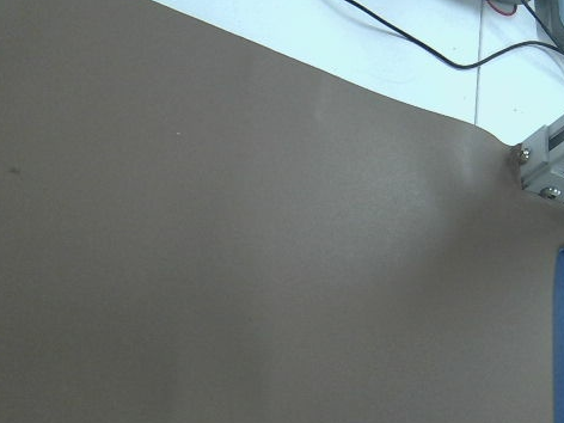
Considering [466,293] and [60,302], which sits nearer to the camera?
[60,302]

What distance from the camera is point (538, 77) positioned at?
1.787 ft

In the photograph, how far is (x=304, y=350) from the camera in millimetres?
242

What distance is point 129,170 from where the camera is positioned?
0.836 feet

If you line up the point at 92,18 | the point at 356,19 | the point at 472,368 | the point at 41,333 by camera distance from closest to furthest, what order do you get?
1. the point at 41,333
2. the point at 472,368
3. the point at 92,18
4. the point at 356,19

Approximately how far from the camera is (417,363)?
0.255 m

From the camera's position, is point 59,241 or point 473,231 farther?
point 473,231

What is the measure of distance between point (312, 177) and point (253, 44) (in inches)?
3.30

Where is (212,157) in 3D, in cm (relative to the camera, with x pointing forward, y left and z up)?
(27.1, 3.3, 2.6)

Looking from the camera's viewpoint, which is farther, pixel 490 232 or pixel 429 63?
pixel 429 63

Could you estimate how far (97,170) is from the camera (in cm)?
25.0

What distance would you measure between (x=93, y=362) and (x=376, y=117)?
0.195 metres

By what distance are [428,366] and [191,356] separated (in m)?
0.111

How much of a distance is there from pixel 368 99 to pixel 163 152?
12.3 centimetres

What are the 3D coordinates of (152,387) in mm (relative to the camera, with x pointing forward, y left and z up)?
(217, 51, -69)

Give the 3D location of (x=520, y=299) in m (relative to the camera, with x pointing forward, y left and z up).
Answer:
(0.290, -0.128, -0.047)

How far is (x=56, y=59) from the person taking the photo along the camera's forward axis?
0.881ft

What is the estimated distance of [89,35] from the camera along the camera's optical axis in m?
0.280

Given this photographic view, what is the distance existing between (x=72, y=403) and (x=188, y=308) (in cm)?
5.6

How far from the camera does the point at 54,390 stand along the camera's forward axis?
0.678ft

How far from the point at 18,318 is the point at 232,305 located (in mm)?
83

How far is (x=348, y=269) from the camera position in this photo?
10.50 inches

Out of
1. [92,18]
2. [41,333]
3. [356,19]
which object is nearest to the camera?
[41,333]
